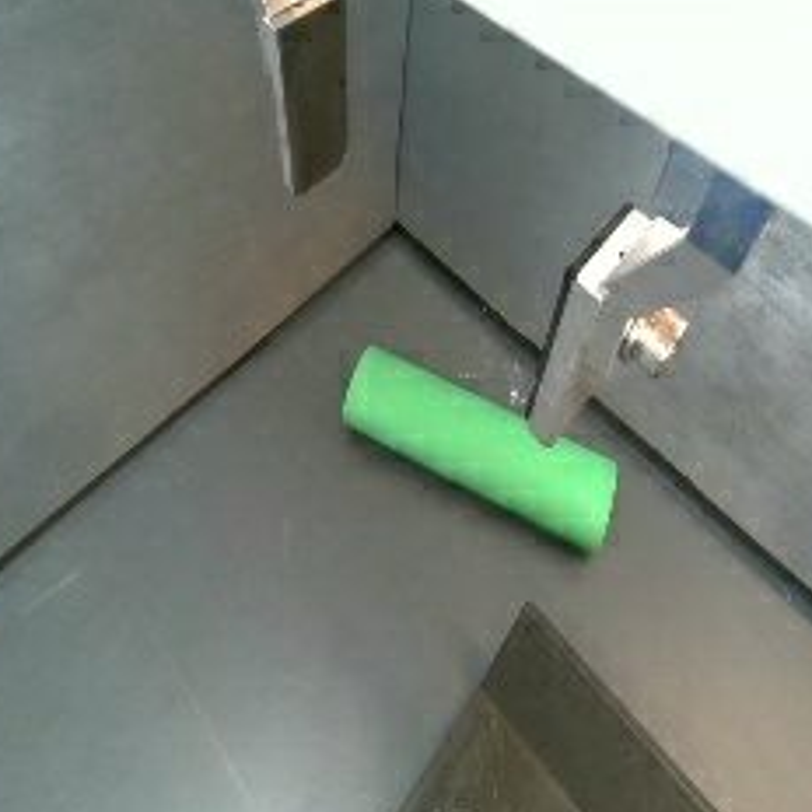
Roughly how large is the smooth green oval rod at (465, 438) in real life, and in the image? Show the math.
Actual span ≈ 14.9 cm
Endpoints: (350, 381), (610, 511)
Span in pixels = √((610 - 350)² + (511 - 381)²) = 291 px
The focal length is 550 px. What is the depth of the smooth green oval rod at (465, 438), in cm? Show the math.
Distance from the camera = focal length × actual span / span in pixels = 550 × 14.9 / 291 = 28.2 cm
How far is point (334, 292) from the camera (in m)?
0.39
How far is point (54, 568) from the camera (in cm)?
29.3
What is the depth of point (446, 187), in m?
0.39
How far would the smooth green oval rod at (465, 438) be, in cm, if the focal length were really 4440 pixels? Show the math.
Distance from the camera = focal length × actual span / span in pixels = 4440 × 14.9 / 291 = 227.3 cm
